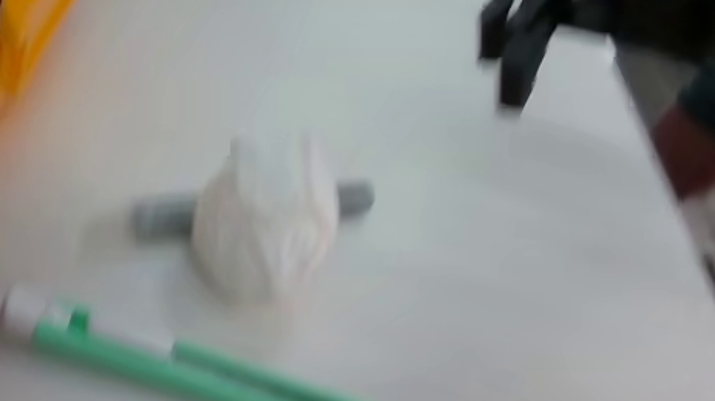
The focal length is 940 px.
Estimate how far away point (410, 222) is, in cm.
41.5
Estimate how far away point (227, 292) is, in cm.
34.4
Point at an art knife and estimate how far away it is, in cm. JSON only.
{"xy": [204, 372], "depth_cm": 30.1}
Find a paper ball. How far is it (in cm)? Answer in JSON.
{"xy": [267, 218], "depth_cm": 31.7}
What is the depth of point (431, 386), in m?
0.338
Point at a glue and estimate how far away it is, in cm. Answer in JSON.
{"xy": [159, 218], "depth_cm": 35.4}
